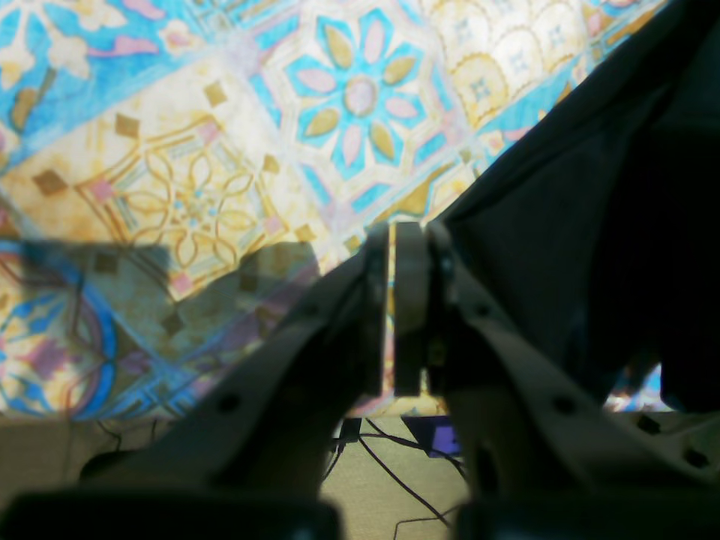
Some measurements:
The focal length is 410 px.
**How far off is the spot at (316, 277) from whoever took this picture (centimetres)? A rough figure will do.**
20 cm

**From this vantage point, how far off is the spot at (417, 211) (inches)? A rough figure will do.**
8 in

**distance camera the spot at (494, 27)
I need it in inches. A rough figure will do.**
8 in

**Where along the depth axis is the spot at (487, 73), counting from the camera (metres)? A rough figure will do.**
0.21 m

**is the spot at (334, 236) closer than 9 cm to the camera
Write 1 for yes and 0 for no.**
0

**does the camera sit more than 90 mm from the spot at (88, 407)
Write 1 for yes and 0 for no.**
1

